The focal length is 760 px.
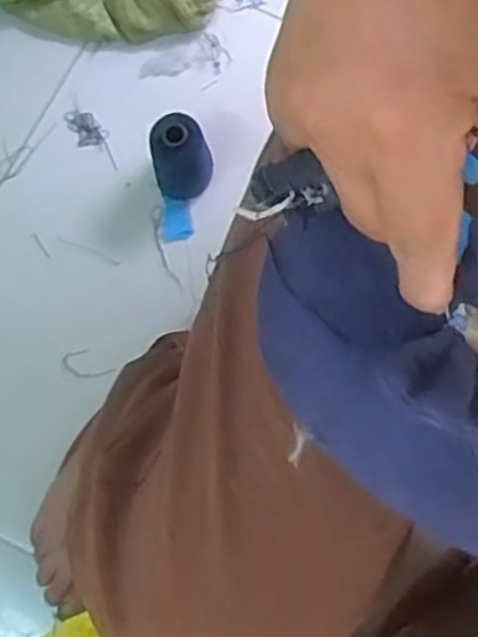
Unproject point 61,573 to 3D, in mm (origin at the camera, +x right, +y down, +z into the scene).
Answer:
(-157, 224, 739)

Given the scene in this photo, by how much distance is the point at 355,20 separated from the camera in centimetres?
19.4

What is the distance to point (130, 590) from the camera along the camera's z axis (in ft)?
1.04

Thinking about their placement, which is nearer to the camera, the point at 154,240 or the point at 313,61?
the point at 313,61

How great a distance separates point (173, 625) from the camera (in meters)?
0.30

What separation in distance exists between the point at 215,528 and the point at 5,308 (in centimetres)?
56.0

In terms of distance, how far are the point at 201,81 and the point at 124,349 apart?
303 millimetres

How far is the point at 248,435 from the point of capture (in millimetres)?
307

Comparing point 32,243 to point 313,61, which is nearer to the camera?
point 313,61

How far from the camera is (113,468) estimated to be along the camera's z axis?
0.36 meters

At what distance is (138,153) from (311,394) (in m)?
0.60

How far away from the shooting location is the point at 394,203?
0.680 ft

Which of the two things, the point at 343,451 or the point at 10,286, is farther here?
the point at 10,286

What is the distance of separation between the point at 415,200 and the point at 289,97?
0.04m

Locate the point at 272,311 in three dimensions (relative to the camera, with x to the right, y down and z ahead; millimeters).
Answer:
(12, -4, 268)

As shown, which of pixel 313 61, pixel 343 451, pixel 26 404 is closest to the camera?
pixel 313 61

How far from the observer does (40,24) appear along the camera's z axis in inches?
32.63

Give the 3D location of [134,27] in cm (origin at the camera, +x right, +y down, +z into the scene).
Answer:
(-11.5, -32.1, 81.6)

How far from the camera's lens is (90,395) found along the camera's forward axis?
794 millimetres

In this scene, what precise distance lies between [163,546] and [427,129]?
198 millimetres

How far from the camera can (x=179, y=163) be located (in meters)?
0.70

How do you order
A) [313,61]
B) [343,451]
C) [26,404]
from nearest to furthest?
1. [313,61]
2. [343,451]
3. [26,404]

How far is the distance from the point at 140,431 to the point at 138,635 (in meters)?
0.10
